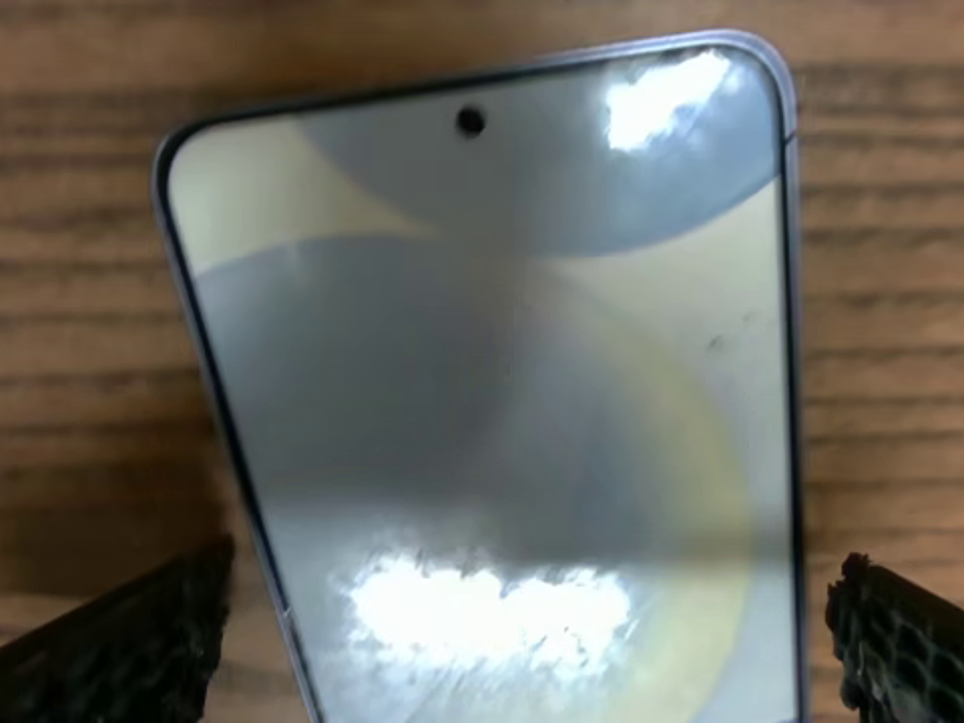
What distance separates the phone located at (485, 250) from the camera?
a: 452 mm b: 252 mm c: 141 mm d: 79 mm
d
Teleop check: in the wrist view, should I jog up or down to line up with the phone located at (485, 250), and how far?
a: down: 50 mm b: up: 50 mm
b
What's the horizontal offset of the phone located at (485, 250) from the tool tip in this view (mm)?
left: 5 mm
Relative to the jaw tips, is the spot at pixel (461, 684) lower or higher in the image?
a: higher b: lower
b
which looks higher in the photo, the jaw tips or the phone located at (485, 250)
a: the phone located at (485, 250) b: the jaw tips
a
